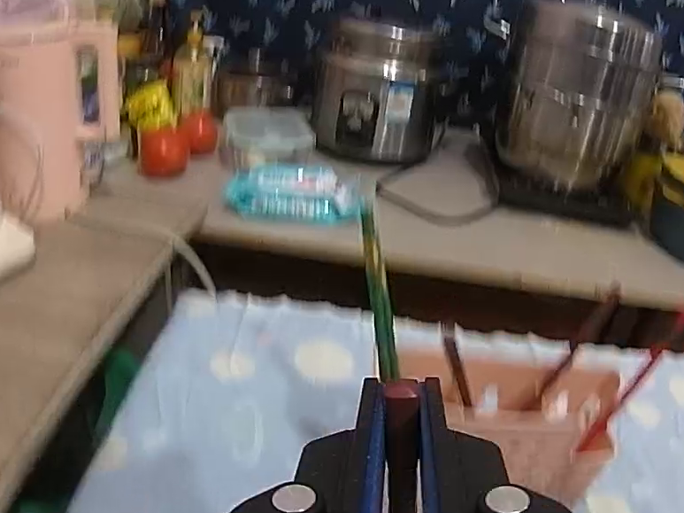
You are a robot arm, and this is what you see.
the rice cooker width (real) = 22.8 cm
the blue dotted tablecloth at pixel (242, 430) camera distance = 44.4 cm
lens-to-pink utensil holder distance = 32.3 cm
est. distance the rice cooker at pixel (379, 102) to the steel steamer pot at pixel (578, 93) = 34.6 cm
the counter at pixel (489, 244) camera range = 81.4 cm
